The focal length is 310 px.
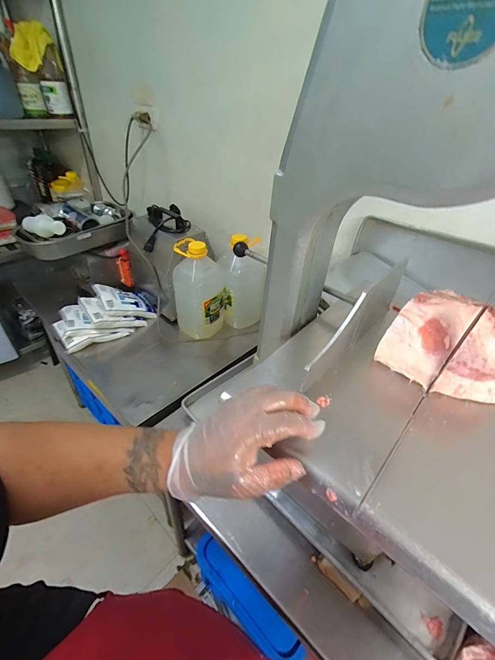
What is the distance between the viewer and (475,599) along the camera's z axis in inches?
9.72

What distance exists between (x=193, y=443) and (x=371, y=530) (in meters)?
0.186

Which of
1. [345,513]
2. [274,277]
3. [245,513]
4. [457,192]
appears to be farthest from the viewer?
[245,513]

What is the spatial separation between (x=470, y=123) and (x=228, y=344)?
2.869 ft

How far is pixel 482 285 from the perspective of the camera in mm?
644

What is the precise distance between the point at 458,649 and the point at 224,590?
598 mm

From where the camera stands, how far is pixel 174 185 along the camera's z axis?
1183 millimetres

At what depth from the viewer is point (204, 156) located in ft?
3.862

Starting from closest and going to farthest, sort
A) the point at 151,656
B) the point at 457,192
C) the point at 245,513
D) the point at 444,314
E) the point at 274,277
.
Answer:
1. the point at 151,656
2. the point at 457,192
3. the point at 444,314
4. the point at 274,277
5. the point at 245,513

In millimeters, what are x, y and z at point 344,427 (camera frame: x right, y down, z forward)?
(112, 113, 357)

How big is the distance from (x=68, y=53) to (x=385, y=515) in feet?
7.045

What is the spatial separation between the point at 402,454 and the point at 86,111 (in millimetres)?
2032

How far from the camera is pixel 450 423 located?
1.221 feet

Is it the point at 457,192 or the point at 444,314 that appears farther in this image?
the point at 444,314

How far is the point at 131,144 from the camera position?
1.264 meters

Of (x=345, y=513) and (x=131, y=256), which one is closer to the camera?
(x=345, y=513)

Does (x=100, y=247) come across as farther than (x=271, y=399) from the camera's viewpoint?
Yes

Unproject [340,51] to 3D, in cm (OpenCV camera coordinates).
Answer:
(8.5, -25.5, 28.2)

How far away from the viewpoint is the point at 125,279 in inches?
44.35

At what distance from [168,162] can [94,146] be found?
0.861m

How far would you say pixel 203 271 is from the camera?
0.916 meters

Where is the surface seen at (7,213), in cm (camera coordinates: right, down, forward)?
(-107.6, -52.5, 138.6)

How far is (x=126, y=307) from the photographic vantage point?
40.44 inches
